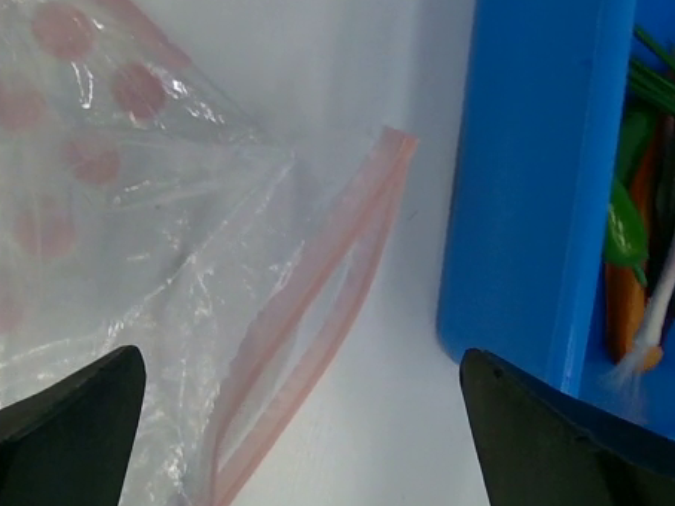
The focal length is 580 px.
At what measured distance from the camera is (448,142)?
0.383 m

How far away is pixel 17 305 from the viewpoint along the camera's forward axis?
0.258 metres

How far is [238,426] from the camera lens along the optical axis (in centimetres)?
31.7

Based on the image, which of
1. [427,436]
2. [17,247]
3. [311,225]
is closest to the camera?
[17,247]

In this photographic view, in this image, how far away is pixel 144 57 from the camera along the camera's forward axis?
0.930 ft

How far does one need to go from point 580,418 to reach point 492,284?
0.775 feet

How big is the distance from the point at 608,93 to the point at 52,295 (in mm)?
273

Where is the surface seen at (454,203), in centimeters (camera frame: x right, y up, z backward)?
(7.6, 3.2, -38.4)

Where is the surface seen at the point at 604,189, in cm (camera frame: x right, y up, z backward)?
(12.2, 2.9, -27.1)

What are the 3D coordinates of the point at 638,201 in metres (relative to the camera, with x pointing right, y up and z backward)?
(0.210, 0.035, -0.414)

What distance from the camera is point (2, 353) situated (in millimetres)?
256

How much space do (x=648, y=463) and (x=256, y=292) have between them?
258 millimetres

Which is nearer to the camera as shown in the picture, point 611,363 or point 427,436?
point 427,436

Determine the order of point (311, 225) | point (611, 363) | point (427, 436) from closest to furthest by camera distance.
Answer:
point (311, 225) < point (427, 436) < point (611, 363)

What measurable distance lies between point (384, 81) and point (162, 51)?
133 millimetres

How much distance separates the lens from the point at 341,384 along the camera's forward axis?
352mm

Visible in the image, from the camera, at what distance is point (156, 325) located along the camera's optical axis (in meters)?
0.292

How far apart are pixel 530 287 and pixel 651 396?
0.650ft

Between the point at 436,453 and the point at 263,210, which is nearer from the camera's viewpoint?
the point at 263,210

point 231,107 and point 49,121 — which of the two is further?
point 231,107

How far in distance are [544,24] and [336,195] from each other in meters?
0.141

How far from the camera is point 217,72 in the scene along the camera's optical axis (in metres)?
0.302

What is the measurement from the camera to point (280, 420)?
0.331m
